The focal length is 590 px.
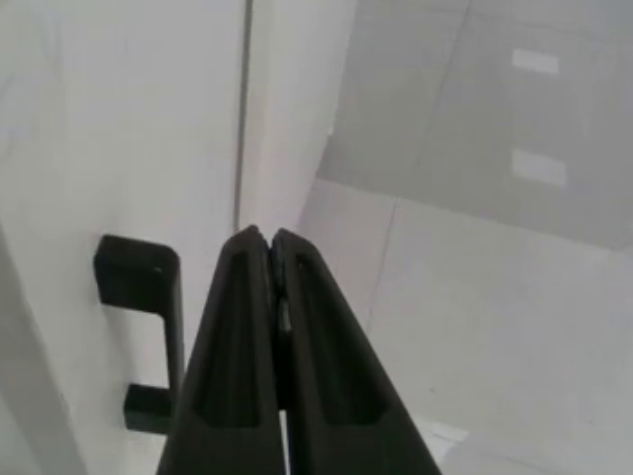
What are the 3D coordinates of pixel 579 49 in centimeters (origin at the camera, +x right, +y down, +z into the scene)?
(42.2, -30.5, 104.7)

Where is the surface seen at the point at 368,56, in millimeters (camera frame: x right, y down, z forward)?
(88, -327, 1113)

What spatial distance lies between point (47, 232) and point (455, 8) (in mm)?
1009

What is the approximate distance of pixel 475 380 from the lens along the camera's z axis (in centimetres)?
95.2

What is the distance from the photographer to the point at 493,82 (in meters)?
1.11

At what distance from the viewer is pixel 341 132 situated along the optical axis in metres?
1.24

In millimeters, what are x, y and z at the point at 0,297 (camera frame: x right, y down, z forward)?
(-64, 12, 110)

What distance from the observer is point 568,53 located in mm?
1054

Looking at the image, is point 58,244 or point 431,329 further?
point 431,329

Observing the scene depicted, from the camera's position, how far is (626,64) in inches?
41.38

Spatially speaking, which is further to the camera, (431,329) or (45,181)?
(431,329)

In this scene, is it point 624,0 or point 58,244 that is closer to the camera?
point 58,244

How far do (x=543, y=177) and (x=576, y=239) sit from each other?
13.4cm

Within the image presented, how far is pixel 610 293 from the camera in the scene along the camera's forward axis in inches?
43.81

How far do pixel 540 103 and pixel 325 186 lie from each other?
411 mm

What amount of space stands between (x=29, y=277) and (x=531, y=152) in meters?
1.19

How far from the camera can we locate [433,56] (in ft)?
3.56

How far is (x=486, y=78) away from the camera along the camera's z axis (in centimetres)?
110.4

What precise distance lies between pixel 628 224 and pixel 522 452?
0.55m

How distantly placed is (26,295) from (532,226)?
1.20 metres

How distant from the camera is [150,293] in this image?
0.16 m
